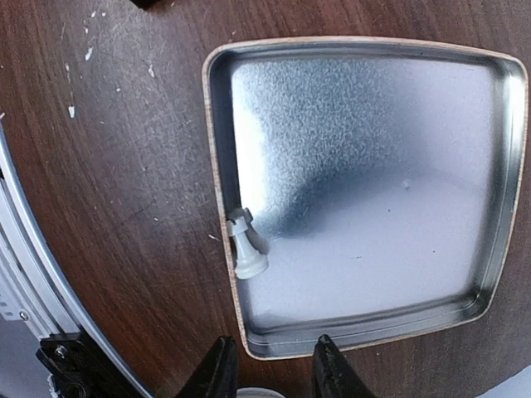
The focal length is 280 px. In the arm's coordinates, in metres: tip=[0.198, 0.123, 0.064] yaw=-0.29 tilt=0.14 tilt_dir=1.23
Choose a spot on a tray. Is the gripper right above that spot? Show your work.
Tray: pixel (369, 152)
Spot straight below the gripper: (272, 269)
Offset right in the image ≈ 0.048 m
Offset up in the image ≈ 0.061 m
Image right, in the arm's axes = (cos(yaw), sin(yaw)) = (cos(-0.29), sin(-0.29)) = (0.958, -0.286)
Image up, in the arm's axes = (-sin(yaw), cos(yaw)) = (0.286, 0.958)
Move = offset right × image right + offset up × image up = 0.048 × (0.958, -0.286) + 0.061 × (0.286, 0.958) = (0.063, 0.045) m
New position = tip + move = (0.198, 0.123) + (0.063, 0.045) = (0.261, 0.168) m
Length of the move = √(0.063² + 0.045²) = 0.077 m
Lined up (within 0.02 m)? 0.077 ≥ 0.02, so no
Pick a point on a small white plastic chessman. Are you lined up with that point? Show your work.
Small white plastic chessman: pixel (251, 263)
Spot straight below the gripper: (272, 269)
Offset right in the image ≈ -0.010 m
Offset up in the image ≈ 0.012 m
Image right, in the arm's axes = (cos(yaw), sin(yaw)) = (cos(-0.29), sin(-0.29)) = (0.958, -0.286)
Image up, in the arm's axes = (-sin(yaw), cos(yaw)) = (0.286, 0.958)
Move = offset right × image right + offset up × image up = -0.010 × (0.958, -0.286) + 0.012 × (0.286, 0.958) = (-0.006, 0.014) m
New position = tip + move = (0.198, 0.123) + (-0.006, 0.014) = (0.192, 0.137) m
Length of the move = √((-0.006)² + 0.014²) = 0.015 m
Lined up (within 0.02 m)? 0.015 < 0.02, so yes
